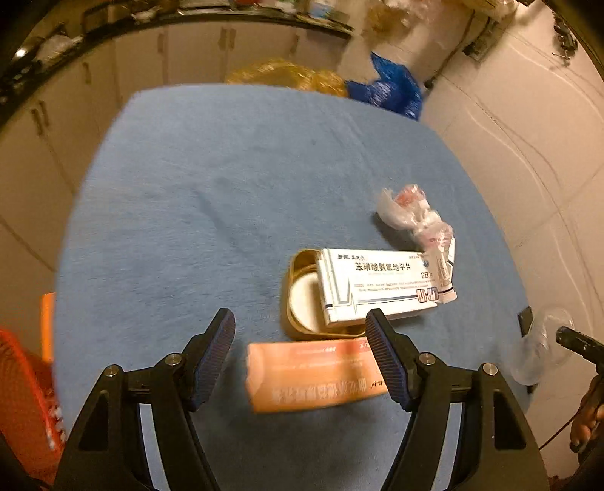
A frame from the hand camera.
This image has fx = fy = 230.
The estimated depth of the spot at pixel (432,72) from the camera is 532 mm.
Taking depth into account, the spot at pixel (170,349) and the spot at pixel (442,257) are 224 mm apart.
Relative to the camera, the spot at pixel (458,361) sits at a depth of 189 mm.
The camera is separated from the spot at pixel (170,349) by 134 mm.
